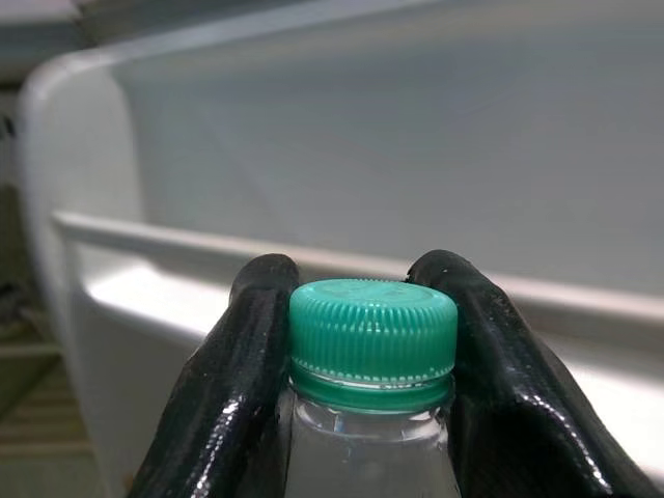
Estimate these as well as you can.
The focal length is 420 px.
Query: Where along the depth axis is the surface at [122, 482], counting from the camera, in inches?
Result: I'd say 11.6 inches.
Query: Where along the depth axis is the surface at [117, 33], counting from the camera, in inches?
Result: I'd say 10.4 inches.
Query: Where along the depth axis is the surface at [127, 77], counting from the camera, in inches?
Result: I'd say 9.9 inches.
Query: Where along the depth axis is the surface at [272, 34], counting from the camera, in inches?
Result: I'd say 7.8 inches.
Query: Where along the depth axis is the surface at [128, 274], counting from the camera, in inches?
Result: I'd say 9.3 inches.
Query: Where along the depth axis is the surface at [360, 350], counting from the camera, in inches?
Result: I'd say 2.5 inches.
